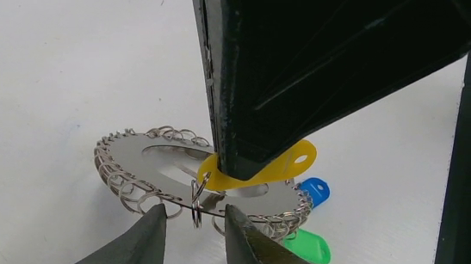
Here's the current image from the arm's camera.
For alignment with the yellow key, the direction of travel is right.
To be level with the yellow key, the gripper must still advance 0.9 centimeters.
